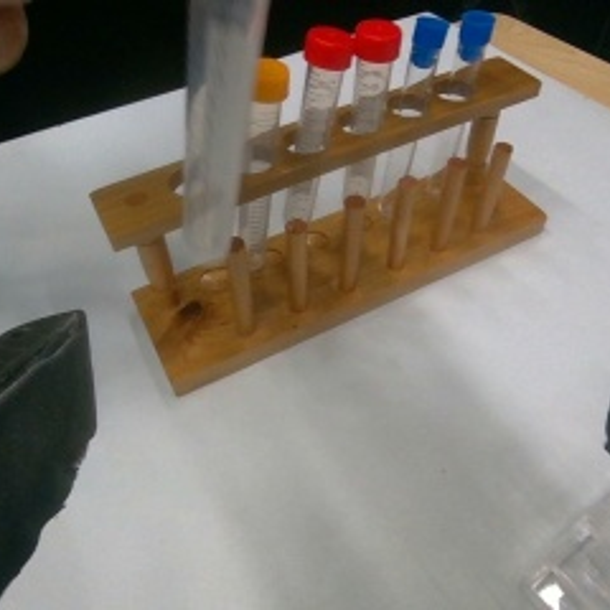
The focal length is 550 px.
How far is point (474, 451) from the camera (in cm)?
25.0
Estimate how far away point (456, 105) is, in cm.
28.5
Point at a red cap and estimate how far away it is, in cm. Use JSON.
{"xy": [329, 47], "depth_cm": 22.7}
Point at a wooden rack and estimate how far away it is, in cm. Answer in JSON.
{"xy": [214, 329], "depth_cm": 28.4}
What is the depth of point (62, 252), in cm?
34.6
